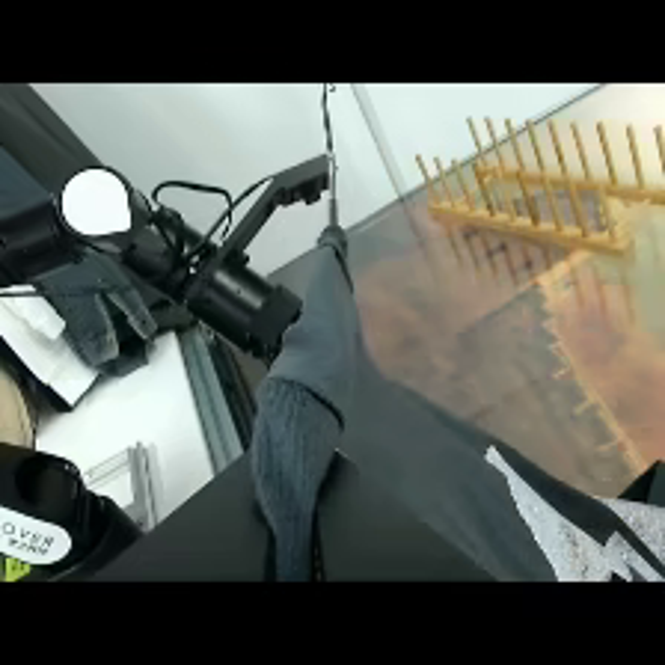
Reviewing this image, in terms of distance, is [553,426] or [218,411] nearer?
[553,426]

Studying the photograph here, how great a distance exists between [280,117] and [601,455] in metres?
0.74

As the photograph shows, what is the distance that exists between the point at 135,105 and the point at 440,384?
2.051 feet

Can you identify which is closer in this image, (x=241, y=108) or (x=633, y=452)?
(x=633, y=452)

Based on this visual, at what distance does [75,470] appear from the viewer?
70.3cm

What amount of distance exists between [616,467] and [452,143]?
2.632 ft

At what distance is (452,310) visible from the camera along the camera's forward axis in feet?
2.84

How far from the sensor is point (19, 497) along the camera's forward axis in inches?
24.57

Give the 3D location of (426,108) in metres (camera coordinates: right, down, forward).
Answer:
(0.236, -0.450, 1.176)

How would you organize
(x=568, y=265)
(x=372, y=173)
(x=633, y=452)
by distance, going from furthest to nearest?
(x=372, y=173) → (x=568, y=265) → (x=633, y=452)

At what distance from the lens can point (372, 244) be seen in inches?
43.39

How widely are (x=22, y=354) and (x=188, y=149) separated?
0.41 meters

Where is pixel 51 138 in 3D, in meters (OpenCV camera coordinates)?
(-0.314, -0.306, 0.903)

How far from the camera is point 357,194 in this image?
1197mm

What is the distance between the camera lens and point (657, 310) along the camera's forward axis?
2.288ft

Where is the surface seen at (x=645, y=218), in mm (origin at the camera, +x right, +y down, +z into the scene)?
(430, -182, 825)

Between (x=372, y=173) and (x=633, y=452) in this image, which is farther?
(x=372, y=173)

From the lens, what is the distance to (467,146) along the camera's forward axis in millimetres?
1230

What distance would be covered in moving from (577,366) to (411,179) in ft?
2.08

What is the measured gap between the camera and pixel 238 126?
1074 mm

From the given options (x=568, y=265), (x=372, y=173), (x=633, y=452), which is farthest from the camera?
(x=372, y=173)

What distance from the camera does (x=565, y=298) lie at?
0.78 m

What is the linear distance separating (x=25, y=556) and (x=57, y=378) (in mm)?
470
